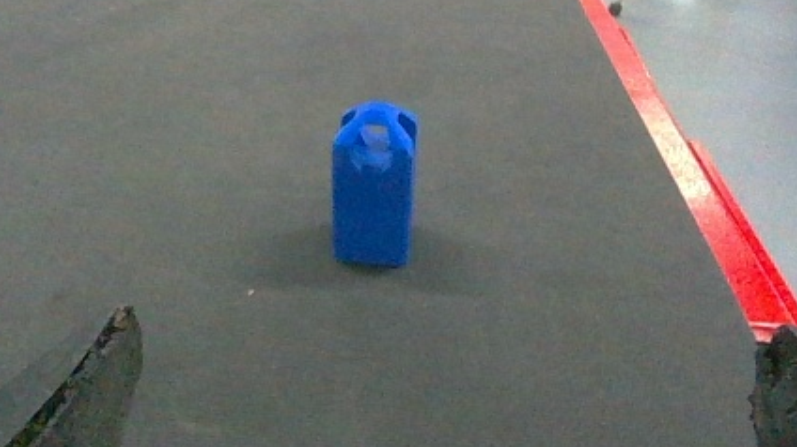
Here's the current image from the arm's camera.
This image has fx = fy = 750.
**Horizontal alignment with the red edge strip @ (754,278) requires moving which way, left or right?**
right

**Estimate how much forward motion is left before the fingertips draw level with the red edge strip @ (754,278). (in cm) Just the number.**
28.8

